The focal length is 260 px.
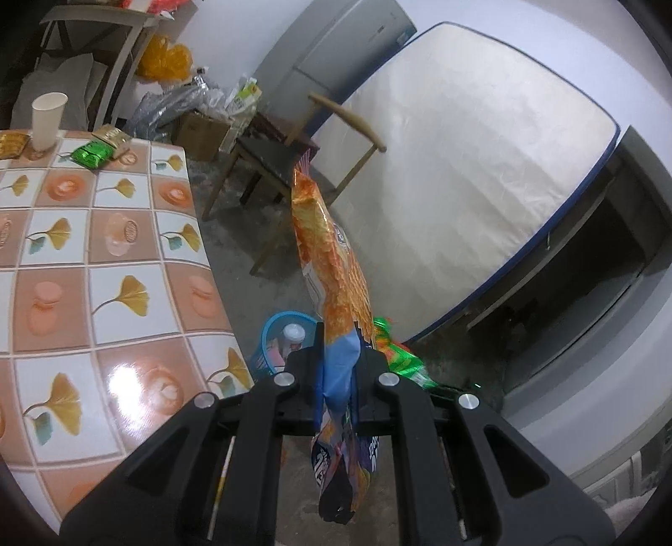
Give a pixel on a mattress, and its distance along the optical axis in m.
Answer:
(475, 168), 1.073 m

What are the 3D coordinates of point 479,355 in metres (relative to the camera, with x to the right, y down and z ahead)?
(1.326, 0.826, 2.047)

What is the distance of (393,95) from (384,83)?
0.149m

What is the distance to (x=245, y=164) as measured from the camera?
5.322 feet

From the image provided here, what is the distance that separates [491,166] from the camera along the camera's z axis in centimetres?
102.7

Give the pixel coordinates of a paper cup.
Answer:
[47,119]

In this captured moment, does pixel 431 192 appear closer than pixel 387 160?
Yes

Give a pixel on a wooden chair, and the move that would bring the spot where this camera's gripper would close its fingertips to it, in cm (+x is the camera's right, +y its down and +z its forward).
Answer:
(286,159), offset (-20.5, -46.7, 83.2)

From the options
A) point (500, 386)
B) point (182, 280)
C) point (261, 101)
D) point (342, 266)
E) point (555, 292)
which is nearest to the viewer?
point (342, 266)

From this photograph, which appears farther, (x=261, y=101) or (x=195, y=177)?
(x=261, y=101)

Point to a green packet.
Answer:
[90,153]

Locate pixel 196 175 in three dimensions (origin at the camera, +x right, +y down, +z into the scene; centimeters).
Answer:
(-76.8, -49.8, 119.5)

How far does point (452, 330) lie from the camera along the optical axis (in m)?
2.015

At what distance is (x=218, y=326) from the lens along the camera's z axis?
266 millimetres

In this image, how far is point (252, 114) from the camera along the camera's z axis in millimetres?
1429

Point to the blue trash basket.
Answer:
(273, 336)

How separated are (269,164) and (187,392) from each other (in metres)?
0.806

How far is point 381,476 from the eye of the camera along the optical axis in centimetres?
69.2

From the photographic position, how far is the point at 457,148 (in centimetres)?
112.2

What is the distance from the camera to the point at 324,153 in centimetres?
159.2

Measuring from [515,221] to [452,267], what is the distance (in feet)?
1.252

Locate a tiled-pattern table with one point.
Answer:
(97, 260)

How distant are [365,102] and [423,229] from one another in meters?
0.963
